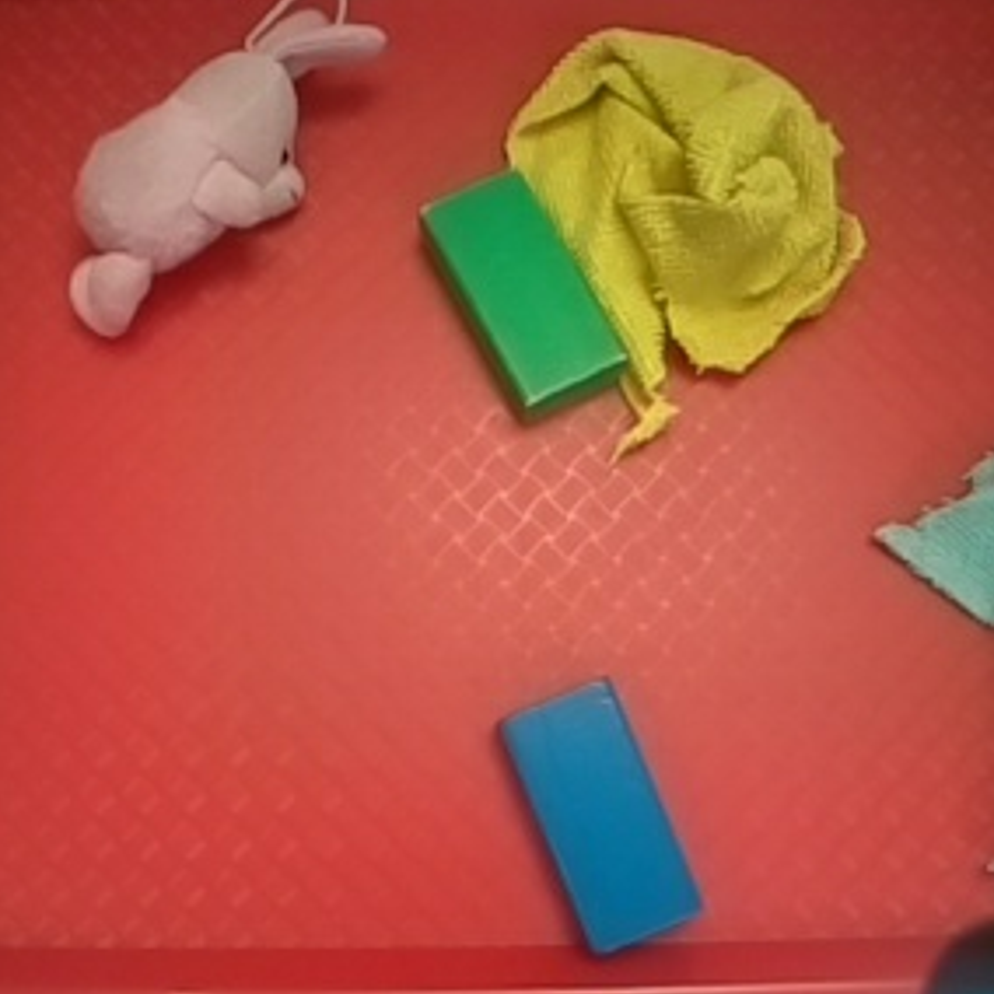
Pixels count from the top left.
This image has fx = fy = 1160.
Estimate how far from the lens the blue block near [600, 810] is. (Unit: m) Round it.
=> 0.27 m
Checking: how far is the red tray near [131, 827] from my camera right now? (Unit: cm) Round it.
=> 28 cm
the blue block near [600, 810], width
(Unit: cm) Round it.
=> 3 cm
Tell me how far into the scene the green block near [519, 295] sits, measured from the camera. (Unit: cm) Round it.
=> 29 cm
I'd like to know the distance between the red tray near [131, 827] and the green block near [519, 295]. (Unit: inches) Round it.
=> 6 in
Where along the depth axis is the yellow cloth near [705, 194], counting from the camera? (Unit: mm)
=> 263 mm
